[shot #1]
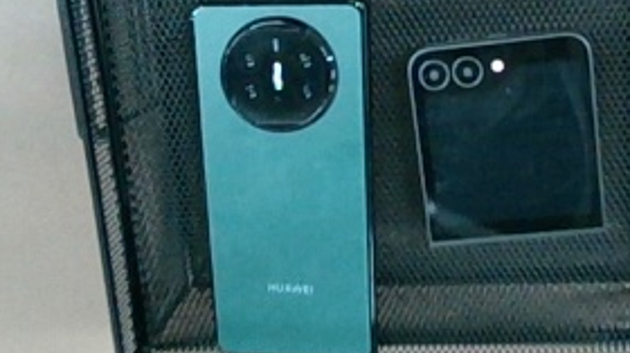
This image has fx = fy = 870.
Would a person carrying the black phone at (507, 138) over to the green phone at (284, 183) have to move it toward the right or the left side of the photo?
Left.
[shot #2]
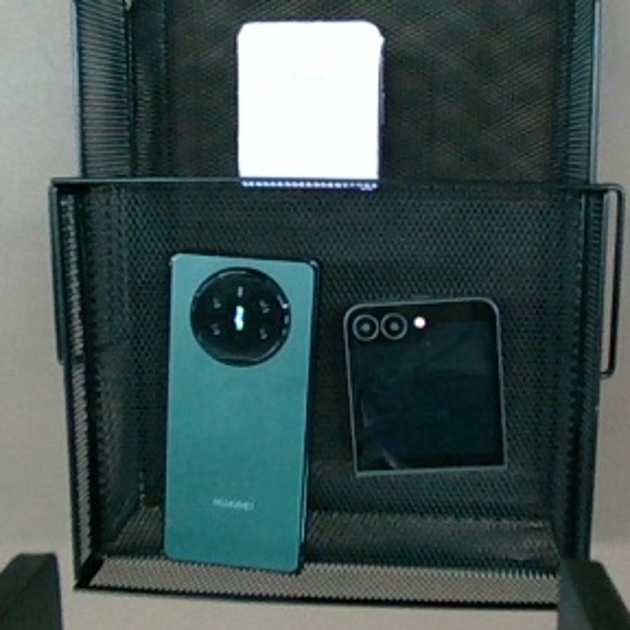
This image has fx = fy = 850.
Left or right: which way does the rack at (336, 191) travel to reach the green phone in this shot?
Left.
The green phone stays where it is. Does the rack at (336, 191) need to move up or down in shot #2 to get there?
Down.
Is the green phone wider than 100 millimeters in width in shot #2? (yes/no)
No.
